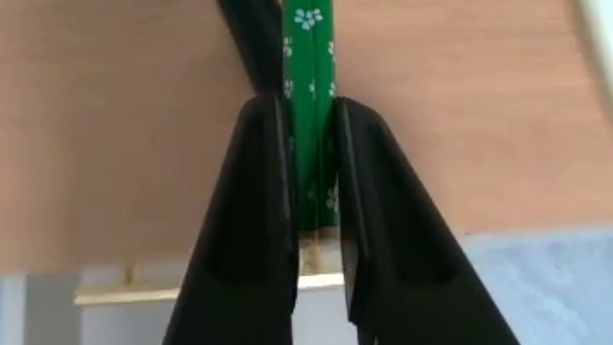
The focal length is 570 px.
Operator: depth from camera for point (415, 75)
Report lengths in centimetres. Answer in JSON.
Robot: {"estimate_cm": 20.1}
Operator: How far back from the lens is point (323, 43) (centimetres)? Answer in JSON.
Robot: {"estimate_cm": 13.0}
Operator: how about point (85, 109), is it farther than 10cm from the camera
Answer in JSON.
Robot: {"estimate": true}
